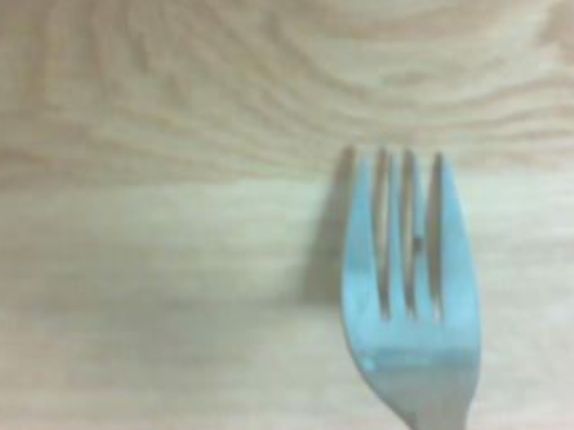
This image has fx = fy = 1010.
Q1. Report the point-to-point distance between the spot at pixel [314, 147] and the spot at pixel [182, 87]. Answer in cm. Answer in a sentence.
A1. They're about 3.1 centimeters apart.

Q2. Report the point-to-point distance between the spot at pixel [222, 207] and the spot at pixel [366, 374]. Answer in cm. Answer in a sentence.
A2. They're about 4.6 centimeters apart.

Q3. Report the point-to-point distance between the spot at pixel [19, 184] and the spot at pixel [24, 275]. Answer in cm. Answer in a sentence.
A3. They're about 2.0 centimeters apart.

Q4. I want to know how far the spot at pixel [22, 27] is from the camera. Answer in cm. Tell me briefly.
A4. 21.6 centimeters from the camera.

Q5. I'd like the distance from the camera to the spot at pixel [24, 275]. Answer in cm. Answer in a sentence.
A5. It's 21.4 centimeters away.

